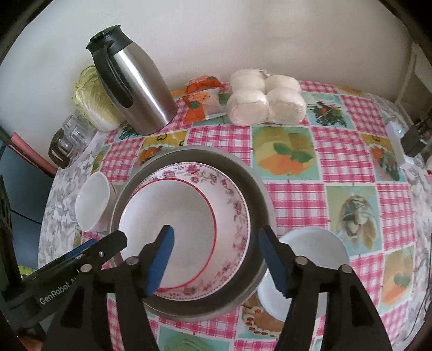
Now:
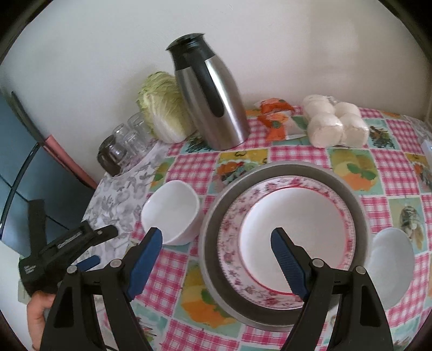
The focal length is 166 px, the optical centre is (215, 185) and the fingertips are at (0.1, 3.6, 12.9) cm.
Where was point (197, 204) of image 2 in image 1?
[109, 194]
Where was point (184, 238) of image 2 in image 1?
[102, 225]
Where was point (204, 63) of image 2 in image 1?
[113, 57]
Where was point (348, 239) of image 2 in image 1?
[243, 235]
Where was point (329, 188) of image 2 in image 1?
[226, 176]
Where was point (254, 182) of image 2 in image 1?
[153, 170]
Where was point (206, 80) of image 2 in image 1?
[111, 75]
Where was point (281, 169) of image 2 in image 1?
[179, 155]
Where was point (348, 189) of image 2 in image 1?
[257, 176]
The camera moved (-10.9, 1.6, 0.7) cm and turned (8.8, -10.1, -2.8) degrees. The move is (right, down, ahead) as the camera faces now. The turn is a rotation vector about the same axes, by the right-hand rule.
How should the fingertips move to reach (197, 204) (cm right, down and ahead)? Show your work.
Match in image 1: (109, 194)
Lens distortion: too large to triangulate
Depth ≈ 25.2 cm
Right of the camera ≈ -2.6 cm
Down from the camera ≈ 3.0 cm
From the fingertips = (right, down, depth) - fingertips = (-2.6, 3.0, 25.2) - (0.1, 3.6, 12.9) = (-2.7, -0.6, 12.3) cm
Between the fingers? no
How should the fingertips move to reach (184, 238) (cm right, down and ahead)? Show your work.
Match in image 1: (102, 225)
Lens distortion: too large to triangulate
Depth ≈ 25.4 cm
Right of the camera ≈ -4.9 cm
Down from the camera ≈ 8.5 cm
From the fingertips = (right, down, depth) - fingertips = (-4.9, 8.5, 25.4) - (0.1, 3.6, 12.9) = (-5.0, 4.9, 12.5) cm
Between the fingers? no
